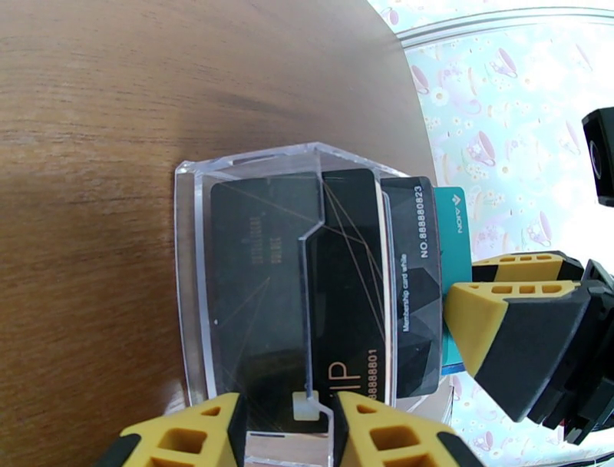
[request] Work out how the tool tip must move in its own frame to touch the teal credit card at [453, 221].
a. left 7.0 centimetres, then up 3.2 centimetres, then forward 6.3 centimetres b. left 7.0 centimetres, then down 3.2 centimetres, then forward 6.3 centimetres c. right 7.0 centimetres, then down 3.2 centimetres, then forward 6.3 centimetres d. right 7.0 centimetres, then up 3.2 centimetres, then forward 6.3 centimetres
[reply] d.
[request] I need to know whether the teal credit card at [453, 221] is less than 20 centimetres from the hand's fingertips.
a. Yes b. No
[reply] a.
